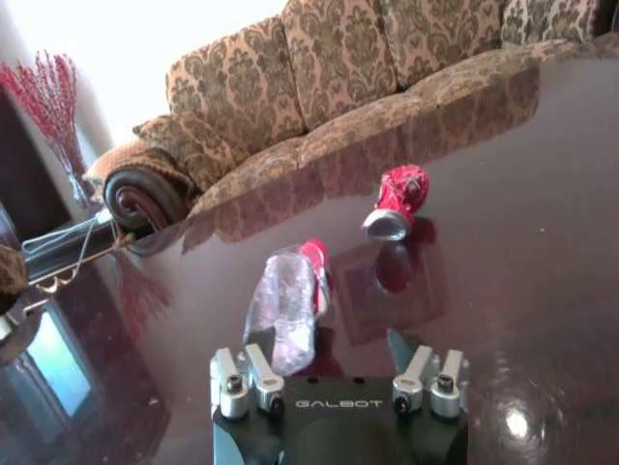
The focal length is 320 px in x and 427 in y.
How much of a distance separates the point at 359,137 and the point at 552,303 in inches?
39.70

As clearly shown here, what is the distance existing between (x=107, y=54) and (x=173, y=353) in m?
2.251

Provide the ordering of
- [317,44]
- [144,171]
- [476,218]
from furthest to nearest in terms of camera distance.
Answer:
[317,44]
[144,171]
[476,218]

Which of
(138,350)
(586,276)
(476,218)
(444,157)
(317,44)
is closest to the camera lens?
(586,276)

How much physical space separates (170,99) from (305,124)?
0.785 metres

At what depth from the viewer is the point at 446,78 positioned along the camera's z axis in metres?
1.333

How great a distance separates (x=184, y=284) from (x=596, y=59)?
0.870 metres

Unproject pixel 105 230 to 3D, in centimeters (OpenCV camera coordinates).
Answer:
(-99.0, -2.8, 150.2)

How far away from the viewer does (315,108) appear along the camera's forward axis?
1722 millimetres

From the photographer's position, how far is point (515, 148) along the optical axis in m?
0.454

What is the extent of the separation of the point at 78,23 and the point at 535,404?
264.9 centimetres

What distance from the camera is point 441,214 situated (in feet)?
1.285

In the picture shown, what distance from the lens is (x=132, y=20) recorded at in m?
1.963

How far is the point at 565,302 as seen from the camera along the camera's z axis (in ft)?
0.759

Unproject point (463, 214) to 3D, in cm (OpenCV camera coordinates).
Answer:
(18.0, -2.1, 37.3)

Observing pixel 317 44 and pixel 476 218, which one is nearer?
pixel 476 218

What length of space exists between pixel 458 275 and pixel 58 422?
444 millimetres

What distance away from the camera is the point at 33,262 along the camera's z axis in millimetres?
1549

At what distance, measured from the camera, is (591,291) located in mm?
230

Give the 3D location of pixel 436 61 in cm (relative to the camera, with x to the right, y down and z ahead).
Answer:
(63.7, -67.5, 160.3)

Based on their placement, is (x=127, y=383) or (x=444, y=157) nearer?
(x=127, y=383)

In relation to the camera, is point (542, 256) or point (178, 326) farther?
point (178, 326)

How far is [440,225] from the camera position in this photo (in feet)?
1.228
